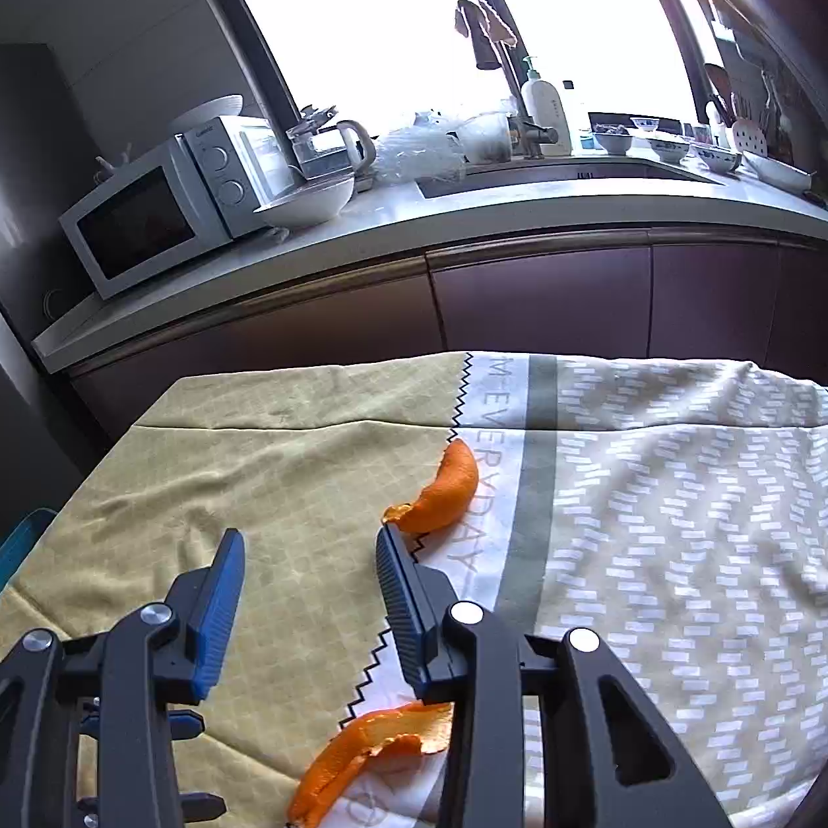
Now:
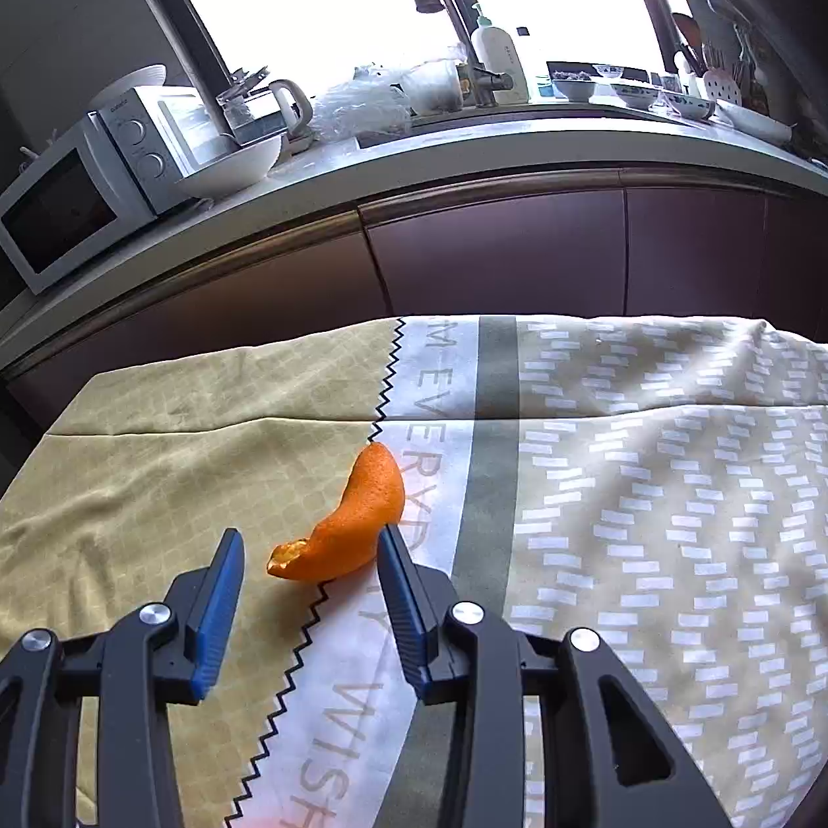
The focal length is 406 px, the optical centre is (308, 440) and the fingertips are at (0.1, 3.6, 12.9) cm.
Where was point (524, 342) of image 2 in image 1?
[562, 375]
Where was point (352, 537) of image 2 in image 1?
[450, 499]
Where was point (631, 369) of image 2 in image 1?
[639, 398]
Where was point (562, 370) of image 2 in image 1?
[589, 397]
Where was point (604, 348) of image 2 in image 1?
[621, 381]
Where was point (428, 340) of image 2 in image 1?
[491, 370]
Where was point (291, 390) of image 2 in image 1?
[385, 401]
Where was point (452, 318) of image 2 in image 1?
[508, 355]
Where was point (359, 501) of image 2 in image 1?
[451, 476]
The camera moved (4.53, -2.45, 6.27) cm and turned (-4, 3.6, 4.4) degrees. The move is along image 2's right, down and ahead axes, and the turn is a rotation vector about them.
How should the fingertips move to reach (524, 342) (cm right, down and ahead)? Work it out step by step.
In image 1: (562, 375)
Lens distortion: too large to triangulate
Depth ≈ 18.9 cm
Right of the camera ≈ 11.4 cm
Down from the camera ≈ -5.2 cm
From the fingertips = (right, down, depth) - fingertips = (11.4, -5.2, 18.9) - (0.1, 3.6, 12.9) = (11.3, -8.8, 6.0) cm
Is that point where the fingertips would close? no
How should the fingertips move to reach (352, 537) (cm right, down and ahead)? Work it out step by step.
In image 1: (450, 499)
Lens distortion: small
Corrected for the turn = (450, 499) rotated by (4, -3.6, -4.4) degrees = (424, 460)
Parallax in y = 460 - 537 = -77 px
Pixels from centre = 460 - 440 = 20 px
Depth = (focal length × move down - pixels from centre × move ahead) / parallax = (406 × (-2.45) - 20 × 6.27) / (-77) = (-994.7 - 125.4) / (-77) = -1120.1 / (-77) = 14.5 cm
Right of the camera = (x - centre x) × depth / focal length = (352 - 308) × 14.5 / 406 = 1.6 cm
Down from the camera = (y - centre y) × depth / focal length = (537 - 440) × 14.5 / 406 = 3.5 cm
From the fingertips = (right, down, depth) - fingertips = (1.6, 3.5, 14.5) - (0.1, 3.6, 12.9) = (1.5, -0.1, 1.6) cm
Is that point where the fingertips would close? no
